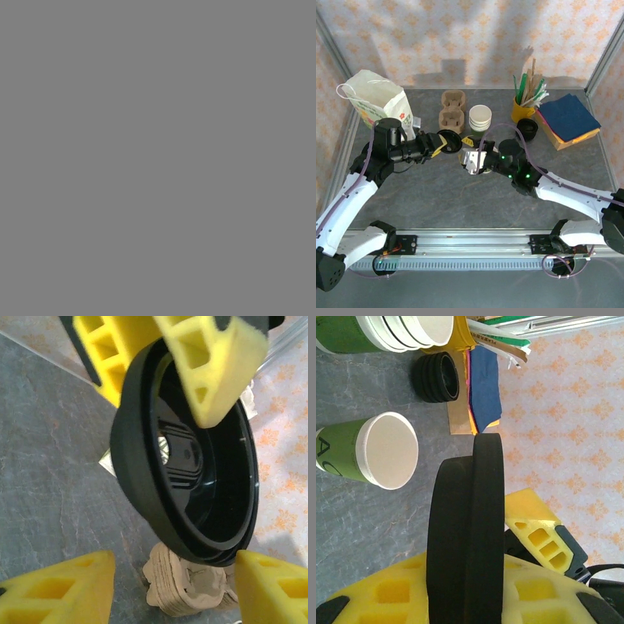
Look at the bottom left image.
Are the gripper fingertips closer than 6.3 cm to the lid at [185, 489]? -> Yes
